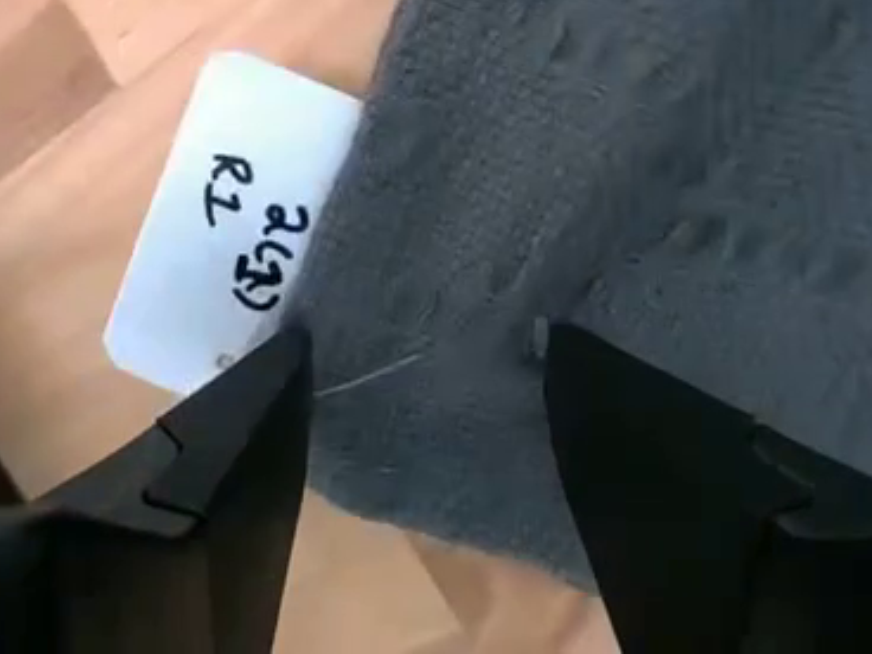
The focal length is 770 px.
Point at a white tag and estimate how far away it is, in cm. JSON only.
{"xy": [223, 228], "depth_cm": 12.5}
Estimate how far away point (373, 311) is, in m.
0.115
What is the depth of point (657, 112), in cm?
10.5
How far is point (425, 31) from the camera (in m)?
0.110
